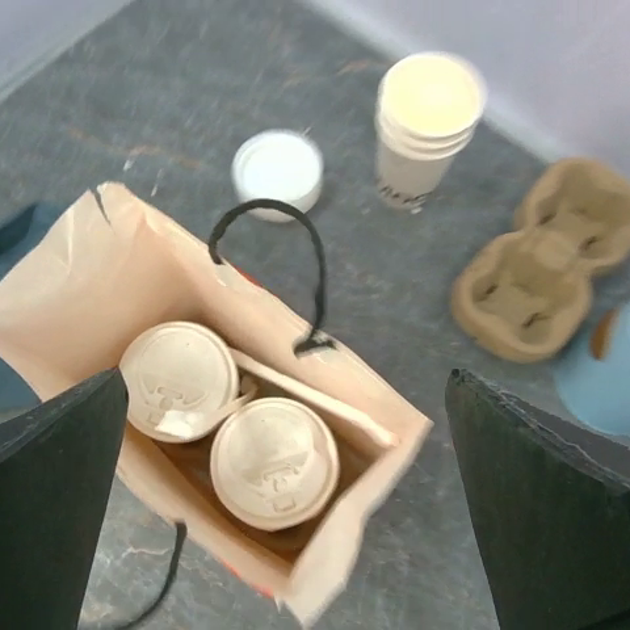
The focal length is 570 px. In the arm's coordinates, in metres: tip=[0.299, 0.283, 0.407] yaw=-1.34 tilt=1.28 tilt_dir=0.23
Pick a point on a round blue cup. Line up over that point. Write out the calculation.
Round blue cup: at (628, 393)
Spot straight below the gripper: (287, 483)
Offset right in the picture ~ 0.279 m
Offset up in the picture ~ 0.077 m
Picture right, in the arm's axes = (cos(yaw), sin(yaw)) = (cos(-1.34), sin(-1.34)) = (0.229, -0.973)
Picture up, in the arm's axes = (-sin(yaw), cos(yaw)) = (0.973, 0.229)
Move = offset right * picture right + offset up * picture up = 0.279 * (0.229, -0.973) + 0.077 * (0.973, 0.229) = (0.139, -0.254) m
Target = tip + move = (0.299, 0.283) + (0.139, -0.254) = (0.438, 0.029) m
Length of the move = sqrt(0.139**2 + (-0.254)**2) = 0.290 m
Lined up to begin with (within 0.02 m)? 0.290 >= 0.02, so no
